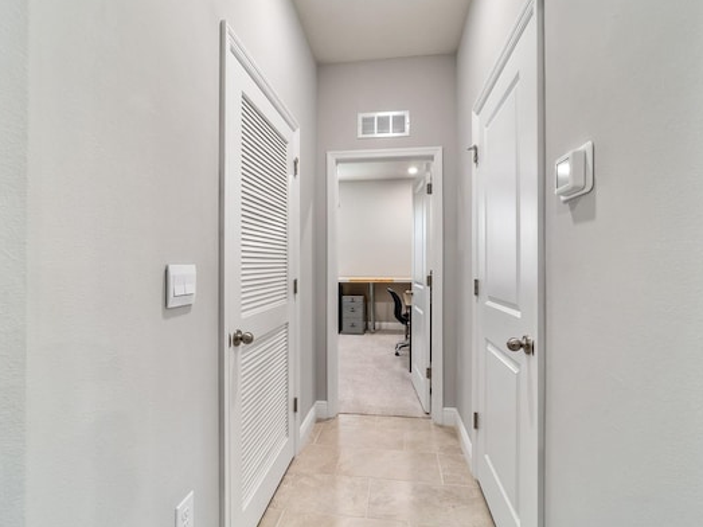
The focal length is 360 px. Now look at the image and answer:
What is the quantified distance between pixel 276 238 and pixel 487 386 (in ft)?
4.29

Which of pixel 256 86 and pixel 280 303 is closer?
pixel 256 86

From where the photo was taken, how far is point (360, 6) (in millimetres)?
2327

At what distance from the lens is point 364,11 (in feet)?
7.77

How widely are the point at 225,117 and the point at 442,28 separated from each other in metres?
1.95

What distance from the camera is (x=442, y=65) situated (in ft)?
9.20

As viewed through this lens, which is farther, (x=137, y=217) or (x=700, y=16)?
(x=137, y=217)

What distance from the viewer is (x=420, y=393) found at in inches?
124

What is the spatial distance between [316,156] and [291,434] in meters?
1.96

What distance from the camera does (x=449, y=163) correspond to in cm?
274

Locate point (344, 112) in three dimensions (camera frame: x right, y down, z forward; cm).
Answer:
(-5, -118, 286)

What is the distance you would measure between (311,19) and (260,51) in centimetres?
98

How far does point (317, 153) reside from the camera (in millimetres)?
2837

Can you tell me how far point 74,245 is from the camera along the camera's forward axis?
72cm

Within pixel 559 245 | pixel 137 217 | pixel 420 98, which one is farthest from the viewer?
pixel 420 98

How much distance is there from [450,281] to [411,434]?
113 cm

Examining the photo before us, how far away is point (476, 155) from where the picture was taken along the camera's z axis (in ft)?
6.67

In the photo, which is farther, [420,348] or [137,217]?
[420,348]

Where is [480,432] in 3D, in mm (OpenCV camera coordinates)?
(684, 893, 1917)

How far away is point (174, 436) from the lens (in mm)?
1053

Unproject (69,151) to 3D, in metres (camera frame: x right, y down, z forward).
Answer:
(-0.55, -0.22, 0.71)

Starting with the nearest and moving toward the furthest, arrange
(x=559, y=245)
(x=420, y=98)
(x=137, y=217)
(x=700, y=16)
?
(x=700, y=16) < (x=137, y=217) < (x=559, y=245) < (x=420, y=98)

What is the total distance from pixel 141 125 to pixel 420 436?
96.0 inches
